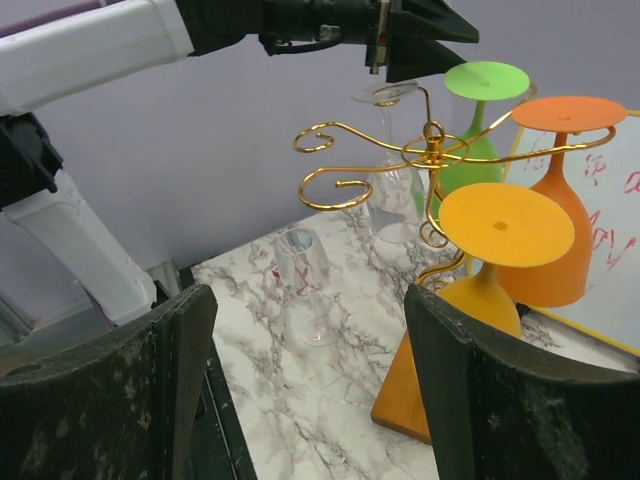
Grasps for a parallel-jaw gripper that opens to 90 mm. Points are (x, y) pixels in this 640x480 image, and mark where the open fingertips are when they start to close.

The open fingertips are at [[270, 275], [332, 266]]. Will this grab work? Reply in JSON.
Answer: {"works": false, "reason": "misses"}

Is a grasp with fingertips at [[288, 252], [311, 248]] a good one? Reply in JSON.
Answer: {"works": false, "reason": "too_narrow"}

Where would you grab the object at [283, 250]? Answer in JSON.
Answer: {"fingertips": [[273, 253], [326, 246]]}

